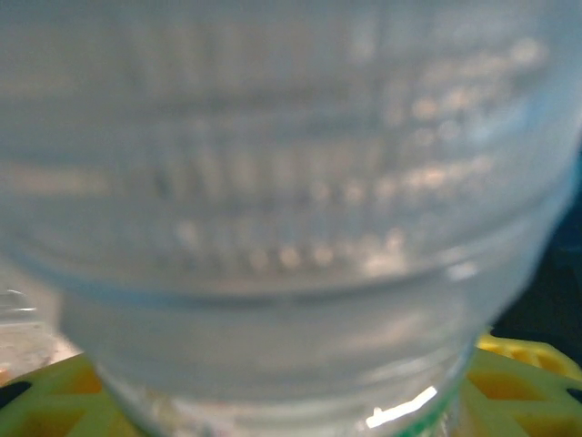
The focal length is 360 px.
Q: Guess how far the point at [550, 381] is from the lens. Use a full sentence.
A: The point at [550, 381] appears at a camera distance of 6.4cm.
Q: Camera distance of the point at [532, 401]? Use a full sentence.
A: From the lens, the point at [532, 401] is about 5.8cm away.
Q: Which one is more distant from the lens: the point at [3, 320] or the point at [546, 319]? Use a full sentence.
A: Out of the point at [3, 320] and the point at [546, 319], the one further from the camera is the point at [546, 319].
